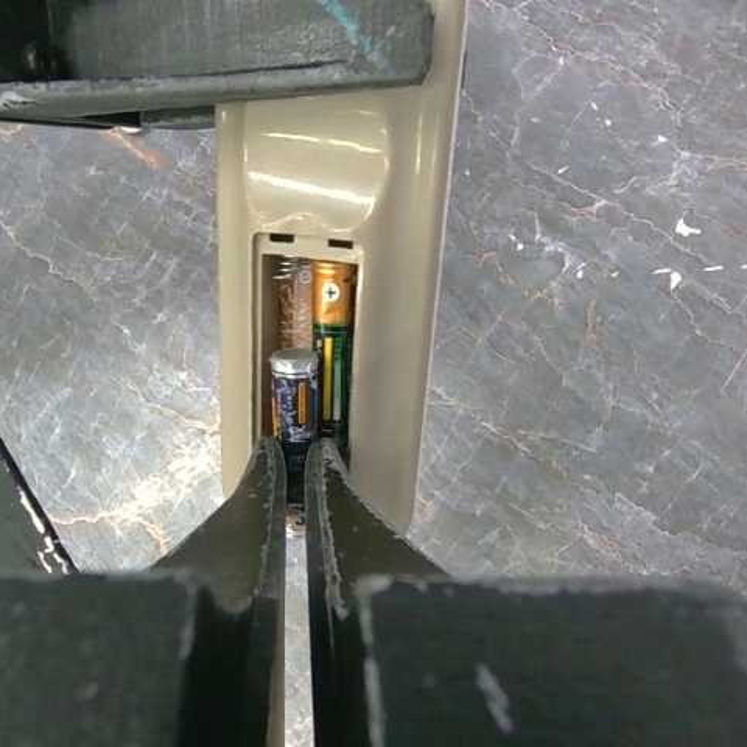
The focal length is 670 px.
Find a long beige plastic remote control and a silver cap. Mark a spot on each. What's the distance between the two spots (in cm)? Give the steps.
Long beige plastic remote control: at (335, 171), depth ≈ 12.9 cm
Silver cap: at (293, 360), depth ≈ 13.6 cm
Difference across the image ≈ 3.7 cm
Depth difference = 13.6 − 12.9 = 0.7 cm
Distance = √(difference across the image² + depth difference²) = √(3.7² + 0.7²) = 3.8 cm
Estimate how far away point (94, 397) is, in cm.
37.2
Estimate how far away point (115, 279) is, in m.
0.38
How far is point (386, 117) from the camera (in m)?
0.12
